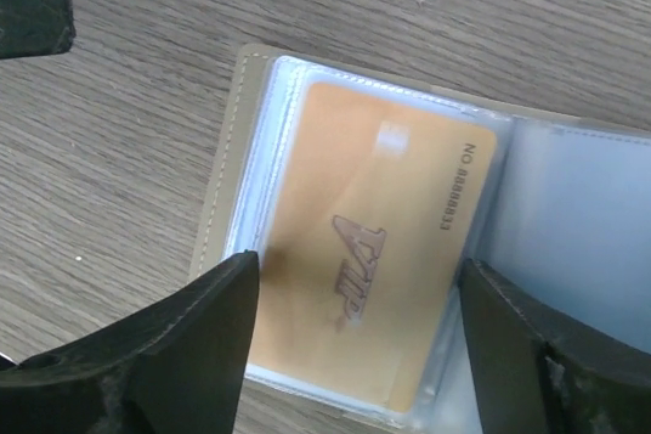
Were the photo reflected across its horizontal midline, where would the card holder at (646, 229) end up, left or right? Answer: right
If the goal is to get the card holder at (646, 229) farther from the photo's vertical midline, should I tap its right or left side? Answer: left
